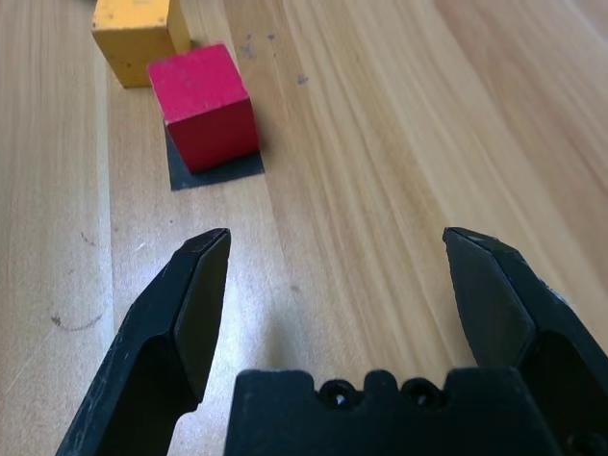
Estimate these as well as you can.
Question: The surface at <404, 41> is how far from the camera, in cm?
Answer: Roughly 24.2cm.

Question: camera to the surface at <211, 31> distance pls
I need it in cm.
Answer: Roughly 24.5cm.

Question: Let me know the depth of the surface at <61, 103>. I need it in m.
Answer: Roughly 0.218m.

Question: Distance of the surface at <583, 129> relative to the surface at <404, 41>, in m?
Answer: Roughly 0.116m.

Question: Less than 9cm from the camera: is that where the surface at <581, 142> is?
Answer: No.

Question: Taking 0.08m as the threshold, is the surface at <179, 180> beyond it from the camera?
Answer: Yes.

